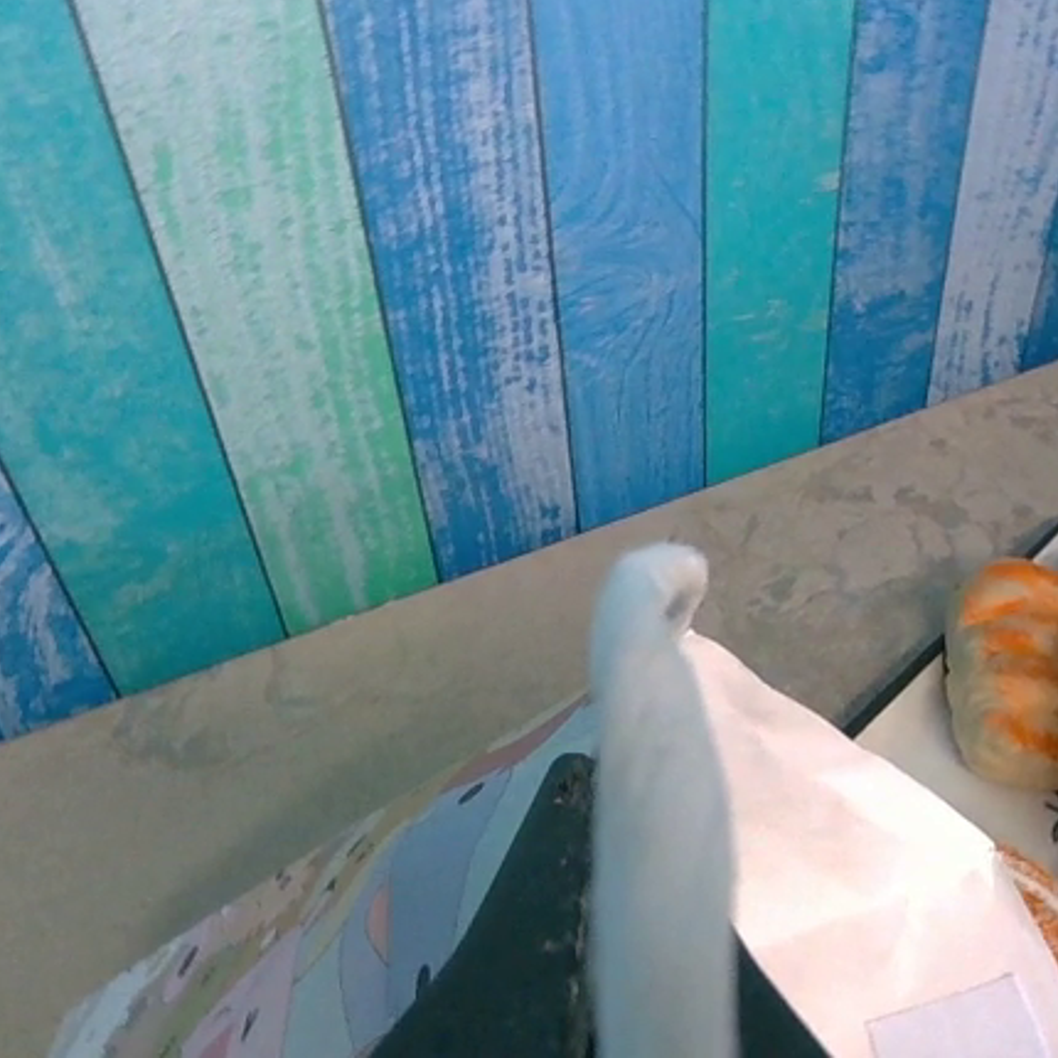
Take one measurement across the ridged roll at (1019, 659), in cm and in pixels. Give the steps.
Physical size: about 11.2 cm
Edges: (1019, 559), (1019, 788)
Size in the image = 788 - 559 = 229 px
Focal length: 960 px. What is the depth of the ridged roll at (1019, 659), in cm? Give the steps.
Distance = focal length * physical size / size in the image = 960 * 11.2 / 229 = 47.0 cm
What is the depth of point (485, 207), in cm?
48.6
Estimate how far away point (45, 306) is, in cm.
41.9
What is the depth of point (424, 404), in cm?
52.8
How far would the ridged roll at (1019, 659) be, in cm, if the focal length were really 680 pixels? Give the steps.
Distance = focal length * physical size / size in the image = 680 * 11.2 / 229 = 33.3 cm
